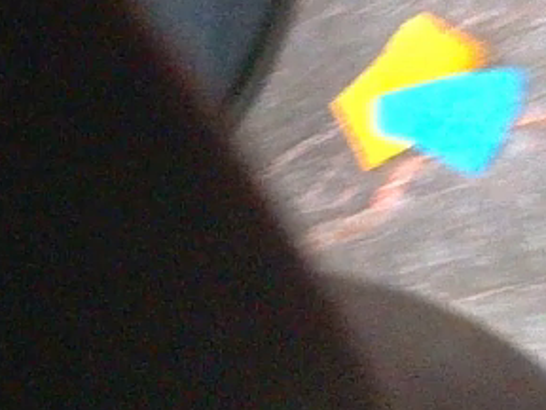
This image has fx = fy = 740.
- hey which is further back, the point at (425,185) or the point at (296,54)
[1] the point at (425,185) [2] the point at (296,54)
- 2
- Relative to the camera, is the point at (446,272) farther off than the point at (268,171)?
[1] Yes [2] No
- 2
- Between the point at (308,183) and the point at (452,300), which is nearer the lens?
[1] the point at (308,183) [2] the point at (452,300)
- 2
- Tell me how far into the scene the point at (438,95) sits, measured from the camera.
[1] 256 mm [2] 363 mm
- 1
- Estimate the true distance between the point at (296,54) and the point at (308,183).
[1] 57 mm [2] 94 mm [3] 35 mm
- 1
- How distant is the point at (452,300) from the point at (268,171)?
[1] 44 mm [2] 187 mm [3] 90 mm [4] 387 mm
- 3
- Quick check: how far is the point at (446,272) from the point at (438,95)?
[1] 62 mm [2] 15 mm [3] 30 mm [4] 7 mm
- 1
